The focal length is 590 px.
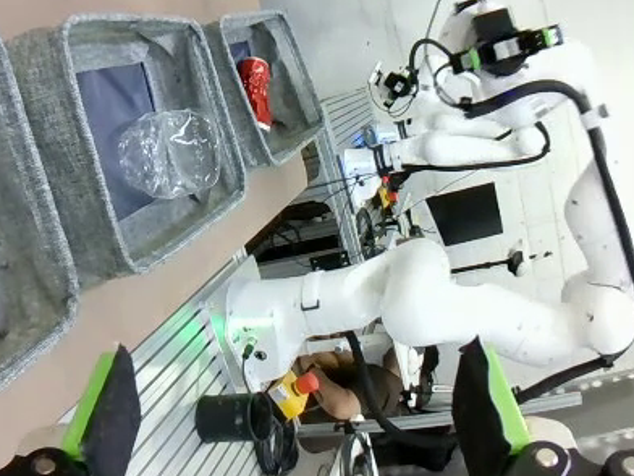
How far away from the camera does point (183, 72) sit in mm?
667

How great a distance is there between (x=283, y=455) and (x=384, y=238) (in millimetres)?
1443

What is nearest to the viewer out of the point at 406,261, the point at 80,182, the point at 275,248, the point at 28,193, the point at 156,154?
the point at 28,193

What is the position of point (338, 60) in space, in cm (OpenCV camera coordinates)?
(15.1, -112.4, 362.2)

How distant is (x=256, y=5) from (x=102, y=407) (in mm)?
1073

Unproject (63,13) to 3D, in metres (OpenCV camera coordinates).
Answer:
(-0.255, -0.228, 0.527)

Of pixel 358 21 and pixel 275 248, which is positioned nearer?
pixel 275 248

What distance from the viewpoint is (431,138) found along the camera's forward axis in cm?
205.9

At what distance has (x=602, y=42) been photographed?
123.29 inches

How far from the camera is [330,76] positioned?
3.668 metres

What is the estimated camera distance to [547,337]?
0.868m

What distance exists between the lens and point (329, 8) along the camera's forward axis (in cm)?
353.4

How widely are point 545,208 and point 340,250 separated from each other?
1753mm

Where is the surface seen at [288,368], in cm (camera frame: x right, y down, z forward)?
(-5.0, 24.2, 106.9)

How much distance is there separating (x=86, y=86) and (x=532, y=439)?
54.8 cm

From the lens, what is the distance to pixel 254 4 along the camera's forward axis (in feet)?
3.499

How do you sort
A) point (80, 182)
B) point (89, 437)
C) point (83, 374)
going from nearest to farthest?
point (89, 437), point (80, 182), point (83, 374)

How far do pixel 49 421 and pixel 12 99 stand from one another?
0.263 metres

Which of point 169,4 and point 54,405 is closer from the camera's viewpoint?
point 54,405

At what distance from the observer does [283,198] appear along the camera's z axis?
1.038 metres

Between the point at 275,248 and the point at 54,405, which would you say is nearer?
the point at 54,405

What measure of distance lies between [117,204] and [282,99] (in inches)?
20.13

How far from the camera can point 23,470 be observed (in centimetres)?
10.2
